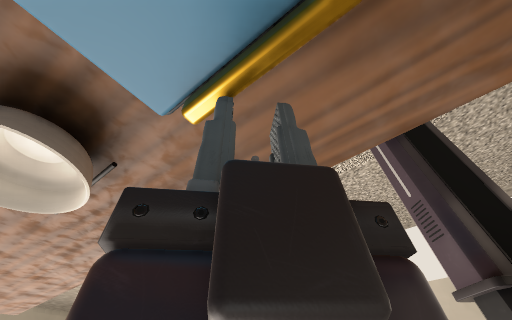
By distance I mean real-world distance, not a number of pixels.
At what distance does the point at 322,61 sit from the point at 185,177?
0.222 meters

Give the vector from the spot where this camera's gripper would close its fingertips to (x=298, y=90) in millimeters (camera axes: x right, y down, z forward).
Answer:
(45, -40, 66)

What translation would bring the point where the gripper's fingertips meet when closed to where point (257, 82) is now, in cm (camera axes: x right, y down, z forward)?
(0.4, -4.5, 5.9)

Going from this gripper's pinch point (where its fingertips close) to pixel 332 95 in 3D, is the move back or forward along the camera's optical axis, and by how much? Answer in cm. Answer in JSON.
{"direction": "forward", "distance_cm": 7.2}

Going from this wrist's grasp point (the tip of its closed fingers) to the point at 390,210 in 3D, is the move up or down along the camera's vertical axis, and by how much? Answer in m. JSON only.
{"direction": "down", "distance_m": 0.049}

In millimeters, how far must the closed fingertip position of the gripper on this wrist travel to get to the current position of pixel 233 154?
57

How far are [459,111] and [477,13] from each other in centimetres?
140.3

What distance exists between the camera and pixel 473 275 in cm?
41.7

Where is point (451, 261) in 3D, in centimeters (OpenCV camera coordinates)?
(40.8, 21.2, 45.8)

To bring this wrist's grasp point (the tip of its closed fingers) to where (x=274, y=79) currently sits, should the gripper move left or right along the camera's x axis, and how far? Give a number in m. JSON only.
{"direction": "right", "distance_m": 0.020}

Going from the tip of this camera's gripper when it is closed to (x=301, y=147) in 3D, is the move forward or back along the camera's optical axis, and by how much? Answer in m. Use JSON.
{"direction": "back", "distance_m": 0.041}

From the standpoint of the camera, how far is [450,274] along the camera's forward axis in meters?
0.458

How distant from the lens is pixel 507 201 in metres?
0.531

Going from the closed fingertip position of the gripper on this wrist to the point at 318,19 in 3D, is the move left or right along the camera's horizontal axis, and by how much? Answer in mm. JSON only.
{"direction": "right", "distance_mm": 35}

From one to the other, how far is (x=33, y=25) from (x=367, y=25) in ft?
0.882

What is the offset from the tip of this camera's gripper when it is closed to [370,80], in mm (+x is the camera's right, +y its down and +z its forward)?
(115, -48, 62)

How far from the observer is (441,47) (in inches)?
7.79

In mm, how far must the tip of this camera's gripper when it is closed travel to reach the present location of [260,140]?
110

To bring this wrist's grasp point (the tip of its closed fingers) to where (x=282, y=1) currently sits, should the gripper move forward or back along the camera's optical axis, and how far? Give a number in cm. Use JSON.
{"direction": "back", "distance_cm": 3.5}

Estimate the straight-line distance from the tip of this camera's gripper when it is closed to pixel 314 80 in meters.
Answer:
0.097
